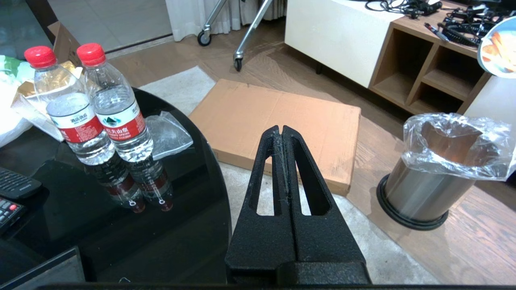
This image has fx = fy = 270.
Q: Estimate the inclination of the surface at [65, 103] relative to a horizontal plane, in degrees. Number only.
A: 78
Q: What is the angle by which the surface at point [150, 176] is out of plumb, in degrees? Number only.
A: 86
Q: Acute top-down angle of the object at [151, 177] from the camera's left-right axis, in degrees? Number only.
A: 51
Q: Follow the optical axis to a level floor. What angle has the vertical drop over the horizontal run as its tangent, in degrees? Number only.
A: 44
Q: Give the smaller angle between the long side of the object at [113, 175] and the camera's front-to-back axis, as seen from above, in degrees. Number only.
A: 46
